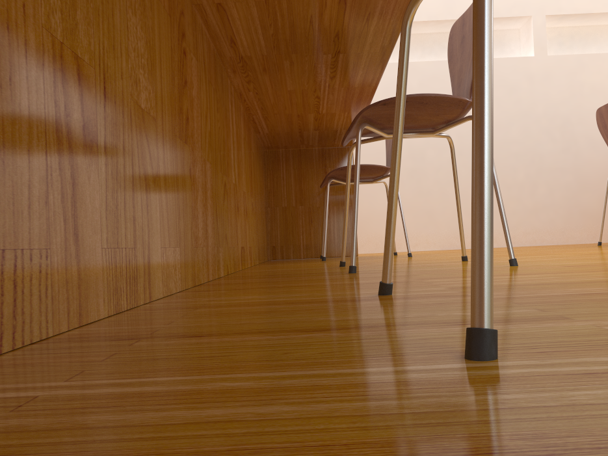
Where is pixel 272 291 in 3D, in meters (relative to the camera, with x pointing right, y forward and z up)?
(-0.05, 0.86, -0.09)

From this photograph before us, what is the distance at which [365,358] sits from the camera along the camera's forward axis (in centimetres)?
33

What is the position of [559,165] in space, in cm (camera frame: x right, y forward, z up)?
(162, 366, 40)

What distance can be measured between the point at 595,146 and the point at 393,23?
9.43ft

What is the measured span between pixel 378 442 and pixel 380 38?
4.36ft

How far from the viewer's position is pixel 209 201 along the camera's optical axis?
1.26m

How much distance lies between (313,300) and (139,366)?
1.22 ft

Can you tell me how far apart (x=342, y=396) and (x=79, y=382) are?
0.14 meters

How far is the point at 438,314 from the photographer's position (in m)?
0.50

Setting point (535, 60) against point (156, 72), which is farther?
point (535, 60)

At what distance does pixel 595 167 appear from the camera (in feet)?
12.0

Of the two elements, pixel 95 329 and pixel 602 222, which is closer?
pixel 95 329

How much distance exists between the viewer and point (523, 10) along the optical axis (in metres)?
3.69

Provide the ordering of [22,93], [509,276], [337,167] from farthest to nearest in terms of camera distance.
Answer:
[337,167], [509,276], [22,93]

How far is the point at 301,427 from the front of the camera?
0.21m

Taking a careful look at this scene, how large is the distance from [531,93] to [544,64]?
0.67 feet

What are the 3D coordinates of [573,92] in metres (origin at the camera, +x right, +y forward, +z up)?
(1.71, 3.67, 0.86)

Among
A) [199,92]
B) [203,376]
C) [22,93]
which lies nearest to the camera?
[203,376]

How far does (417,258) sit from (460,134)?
1779 millimetres

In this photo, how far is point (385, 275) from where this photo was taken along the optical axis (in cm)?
71

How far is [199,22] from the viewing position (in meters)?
1.24

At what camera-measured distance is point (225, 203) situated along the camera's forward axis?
1.49 metres
